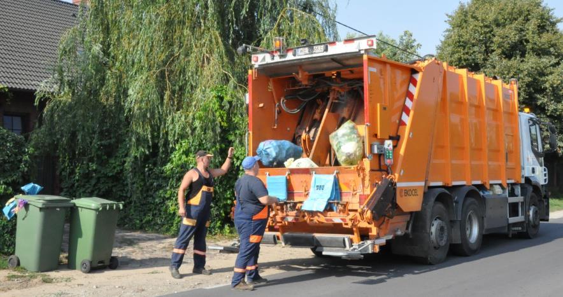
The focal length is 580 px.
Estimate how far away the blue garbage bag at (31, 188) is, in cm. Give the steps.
Edges: (20, 188), (42, 188)
True span ≈ 32.0 cm
Span in pixels = 42 - 20 = 22 px
Distance = focal length * true span / span in pixels = 580 * 32.0 / 22 = 843.6 cm
